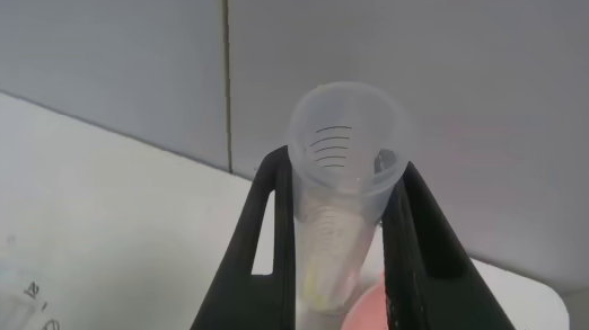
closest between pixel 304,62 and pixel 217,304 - Pixel 217,304
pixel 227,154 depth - 365 mm
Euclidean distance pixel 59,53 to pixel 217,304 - 325 mm
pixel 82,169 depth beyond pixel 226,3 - 157 mm
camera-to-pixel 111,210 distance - 357 mm
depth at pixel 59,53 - 314 mm
